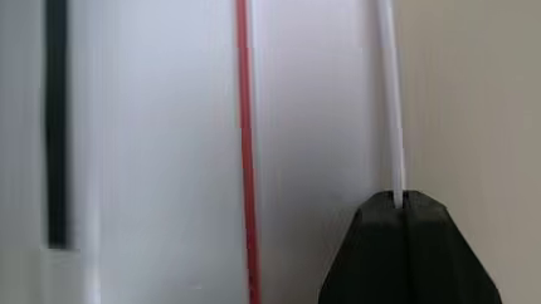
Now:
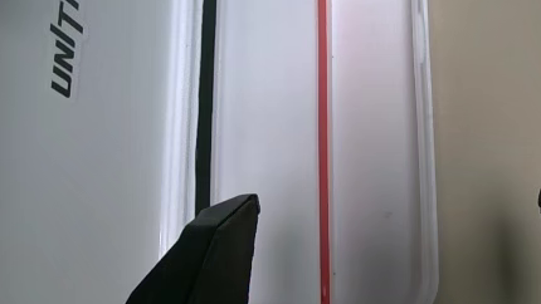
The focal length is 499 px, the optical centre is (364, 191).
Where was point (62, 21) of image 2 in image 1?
out of view
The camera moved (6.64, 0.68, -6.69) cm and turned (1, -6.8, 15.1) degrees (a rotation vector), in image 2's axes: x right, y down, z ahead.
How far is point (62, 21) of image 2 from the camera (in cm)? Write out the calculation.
Same point in image 1: out of view, so can't triangulate
Estimated depth ≈ 14.5 cm
